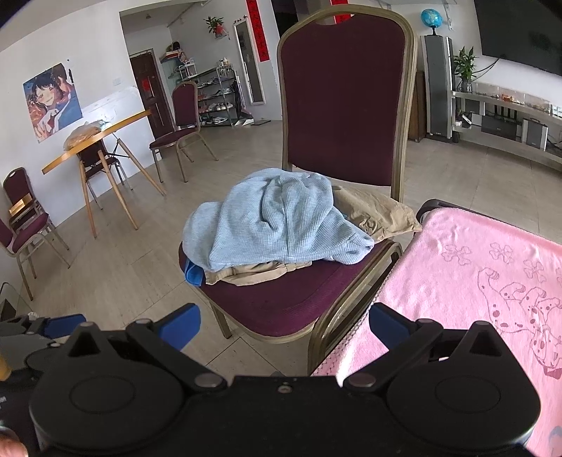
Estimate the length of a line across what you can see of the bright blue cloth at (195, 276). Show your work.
Physical span ≈ 5.0 cm
Edges: (183, 267), (204, 282)
Span in the image = sqrt((204 - 183)^2 + (282 - 267)^2) = 26 px
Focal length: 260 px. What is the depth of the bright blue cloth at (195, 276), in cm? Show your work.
Depth = focal length * physical span / span in the image = 260 * 5.0 / 26 = 50.0 cm
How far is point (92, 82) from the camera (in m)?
2.05
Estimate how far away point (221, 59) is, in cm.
330.5
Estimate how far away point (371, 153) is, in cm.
54.3
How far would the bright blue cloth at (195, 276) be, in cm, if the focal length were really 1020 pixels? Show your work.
Depth = focal length * physical span / span in the image = 1020 * 5.0 / 26 = 196.2 cm
